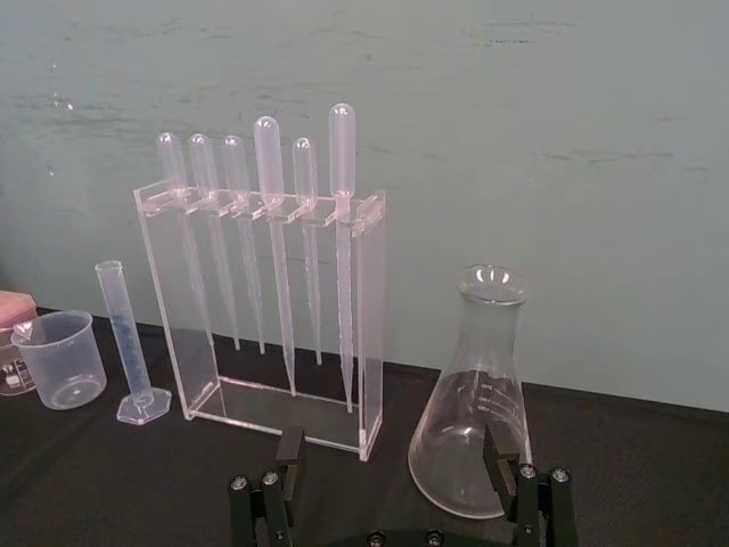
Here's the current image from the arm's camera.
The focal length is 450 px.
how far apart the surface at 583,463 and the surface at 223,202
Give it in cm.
31.3 centimetres

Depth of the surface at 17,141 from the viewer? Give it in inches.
30.0 inches

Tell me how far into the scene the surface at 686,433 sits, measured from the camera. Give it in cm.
34.7 centimetres

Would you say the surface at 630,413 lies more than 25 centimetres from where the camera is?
yes

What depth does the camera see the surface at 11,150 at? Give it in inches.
30.4 inches

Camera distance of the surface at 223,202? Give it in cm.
28.9 centimetres

